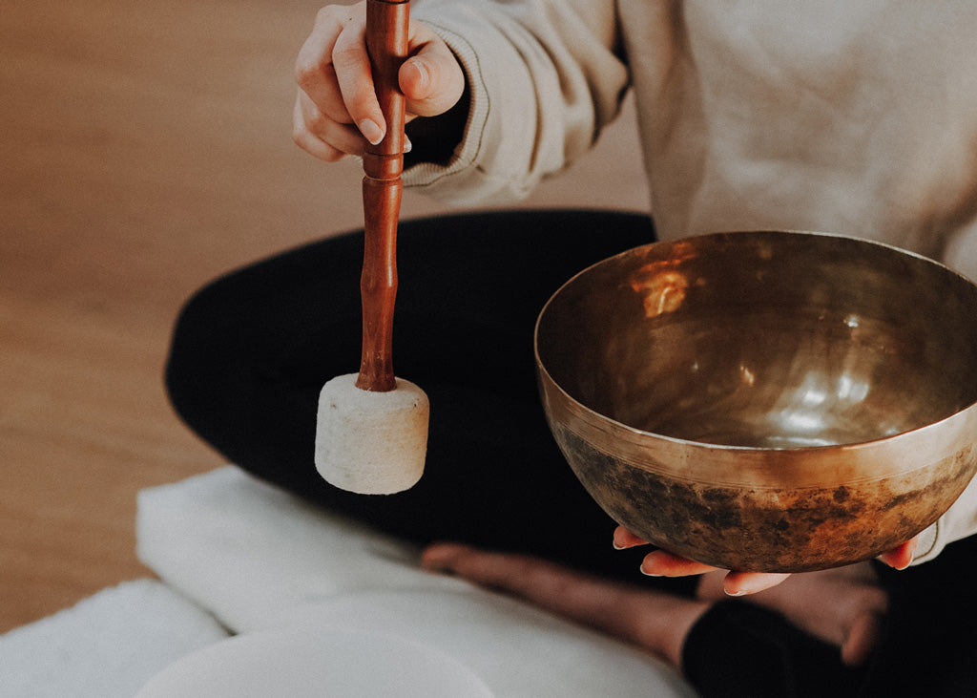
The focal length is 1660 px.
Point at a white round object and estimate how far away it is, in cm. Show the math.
Location: (371, 436)
Edges: (319, 406), (423, 466)
Apparent span = sqrt((423 - 319)^2 + (466 - 406)^2) = 120 px
Physical span: about 6.3 cm
Depth = focal length * physical span / apparent span = 1660 * 6.3 / 120 = 87.2 cm
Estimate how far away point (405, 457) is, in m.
0.872
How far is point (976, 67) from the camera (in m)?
1.043
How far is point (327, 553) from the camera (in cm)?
121.2
